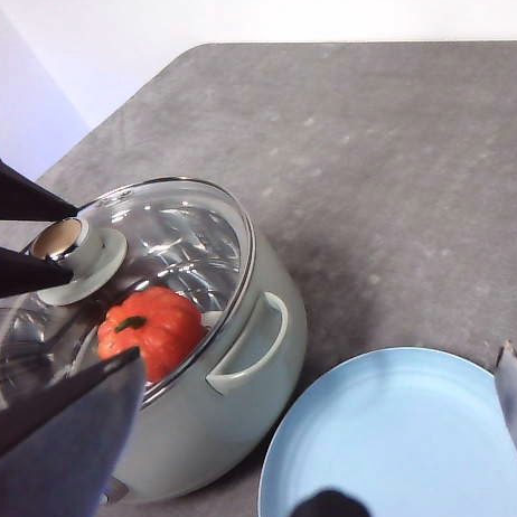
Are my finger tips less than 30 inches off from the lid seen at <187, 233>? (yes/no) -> Yes
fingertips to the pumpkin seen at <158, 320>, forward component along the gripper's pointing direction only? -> Moving straight along its axis, the tool tip reaches the level of the pumpkin seen at <158, 320> after 23.1 centimeters.
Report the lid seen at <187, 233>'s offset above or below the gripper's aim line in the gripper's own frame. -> In the gripper's own frame, the vertical correction needed to align with the lid seen at <187, 233> is 7.2 centimeters down.
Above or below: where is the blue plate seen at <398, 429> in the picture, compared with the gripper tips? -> In the picture, the blue plate seen at <398, 429> is below the gripper tips.
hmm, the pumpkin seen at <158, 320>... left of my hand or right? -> Relative to the end effector, the pumpkin seen at <158, 320> falls on the left.
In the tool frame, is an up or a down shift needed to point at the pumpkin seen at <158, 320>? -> To aim directly at the pumpkin seen at <158, 320>, the end effector must shift, in its own frame, down.
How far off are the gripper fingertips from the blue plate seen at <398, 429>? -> Straight-line range from the fingertips to the blue plate seen at <398, 429>: 4.8 centimeters.
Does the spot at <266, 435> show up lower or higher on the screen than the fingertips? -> The spot at <266, 435> is lower in the image.
